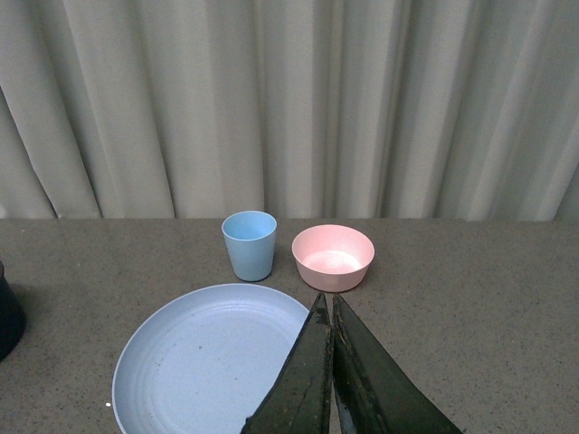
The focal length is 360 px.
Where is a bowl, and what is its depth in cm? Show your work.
Pixel: (332, 253)
Edge pixels: (295, 258), (372, 258)
Apparent size = 372 - 295 = 77 px
True size ≈ 11.3 cm
Depth = focal length · true size / apparent size = 360 · 11.3 / 77 = 52.8 cm
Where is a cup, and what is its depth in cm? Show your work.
Pixel: (248, 231)
Edge pixels: (226, 245), (274, 245)
Apparent size = 274 - 226 = 48 px
True size ≈ 6.6 cm
Depth = focal length · true size / apparent size = 360 · 6.6 / 48 = 49.5 cm
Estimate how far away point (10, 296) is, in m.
0.434
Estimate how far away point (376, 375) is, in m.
0.069
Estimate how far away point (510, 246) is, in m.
0.605
